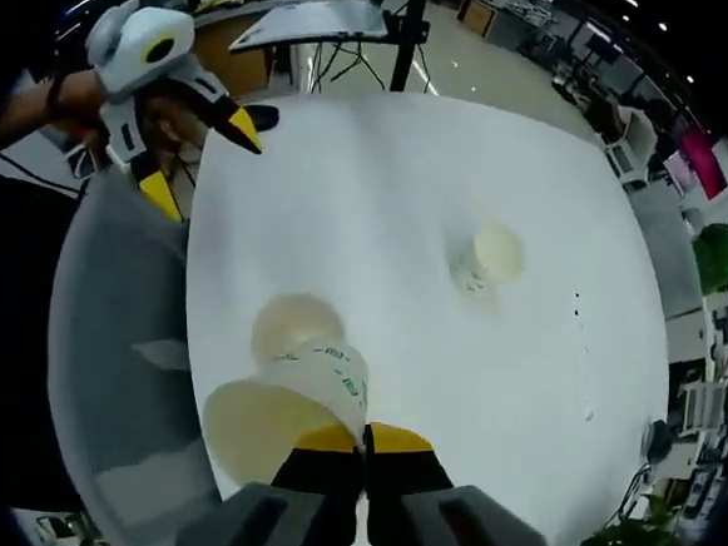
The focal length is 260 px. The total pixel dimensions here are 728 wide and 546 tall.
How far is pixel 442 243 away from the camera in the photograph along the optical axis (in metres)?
0.349

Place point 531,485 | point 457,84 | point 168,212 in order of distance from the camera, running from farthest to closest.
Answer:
1. point 457,84
2. point 531,485
3. point 168,212

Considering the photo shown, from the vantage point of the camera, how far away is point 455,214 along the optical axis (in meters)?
0.368

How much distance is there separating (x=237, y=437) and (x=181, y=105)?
292 millimetres

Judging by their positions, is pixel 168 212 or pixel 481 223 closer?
pixel 168 212

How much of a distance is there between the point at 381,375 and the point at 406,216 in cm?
21.2

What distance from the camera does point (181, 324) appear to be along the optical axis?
30.2cm

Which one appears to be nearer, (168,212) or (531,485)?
(168,212)

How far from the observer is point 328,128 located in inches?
15.74

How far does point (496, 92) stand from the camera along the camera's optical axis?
1.799m

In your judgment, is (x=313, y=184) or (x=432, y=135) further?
(x=432, y=135)

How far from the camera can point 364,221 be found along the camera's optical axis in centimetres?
34.5

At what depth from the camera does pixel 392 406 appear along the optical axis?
273 mm

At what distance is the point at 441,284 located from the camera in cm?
32.8

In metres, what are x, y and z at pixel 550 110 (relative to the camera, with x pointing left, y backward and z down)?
(-2.028, -1.923, -1.843)

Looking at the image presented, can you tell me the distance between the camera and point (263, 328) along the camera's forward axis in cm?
19.0

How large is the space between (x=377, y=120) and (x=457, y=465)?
0.555 metres

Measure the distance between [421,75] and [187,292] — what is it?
235.2 centimetres

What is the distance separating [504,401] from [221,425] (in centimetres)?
34.4

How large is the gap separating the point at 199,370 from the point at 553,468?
55.6 cm

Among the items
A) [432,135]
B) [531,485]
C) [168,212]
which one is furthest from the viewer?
[432,135]

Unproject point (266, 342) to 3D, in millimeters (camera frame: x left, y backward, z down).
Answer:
(75, -186, 52)

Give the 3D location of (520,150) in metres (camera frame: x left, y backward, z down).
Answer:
(-0.341, -0.458, -0.276)
